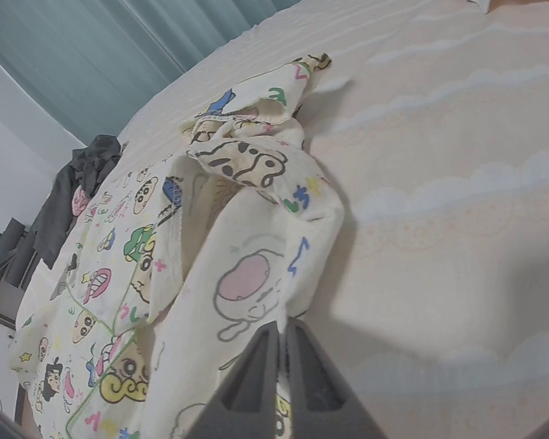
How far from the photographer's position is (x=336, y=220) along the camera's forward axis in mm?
104

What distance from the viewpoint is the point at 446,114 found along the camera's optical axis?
0.11 metres

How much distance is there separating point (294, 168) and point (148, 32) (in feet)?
5.83

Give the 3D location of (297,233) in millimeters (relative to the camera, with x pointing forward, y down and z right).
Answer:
(109, 7, 11)

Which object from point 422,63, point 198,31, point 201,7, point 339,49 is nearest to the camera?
point 422,63

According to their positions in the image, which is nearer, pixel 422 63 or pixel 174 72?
pixel 422 63

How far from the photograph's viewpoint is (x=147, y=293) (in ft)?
0.45

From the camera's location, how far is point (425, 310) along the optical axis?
0.245 ft

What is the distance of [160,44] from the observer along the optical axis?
3.895ft

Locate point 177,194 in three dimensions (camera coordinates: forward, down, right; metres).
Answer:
(0.122, -0.014, -0.054)

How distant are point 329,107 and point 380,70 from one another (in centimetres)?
5.9

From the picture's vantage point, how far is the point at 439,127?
0.11m

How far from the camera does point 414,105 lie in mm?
124

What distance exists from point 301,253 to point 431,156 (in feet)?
0.28

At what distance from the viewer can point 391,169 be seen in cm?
11.3

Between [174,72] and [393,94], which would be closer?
[393,94]

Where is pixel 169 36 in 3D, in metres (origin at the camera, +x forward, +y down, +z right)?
(1.144, -1.183, -0.696)

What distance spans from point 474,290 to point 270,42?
1.846 ft

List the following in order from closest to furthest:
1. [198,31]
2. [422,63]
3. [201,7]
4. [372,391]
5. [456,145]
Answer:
[372,391]
[456,145]
[422,63]
[201,7]
[198,31]

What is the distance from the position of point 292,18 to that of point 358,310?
2.402 ft

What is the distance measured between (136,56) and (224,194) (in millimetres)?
1870

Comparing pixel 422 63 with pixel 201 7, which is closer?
pixel 422 63

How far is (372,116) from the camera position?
0.14 m
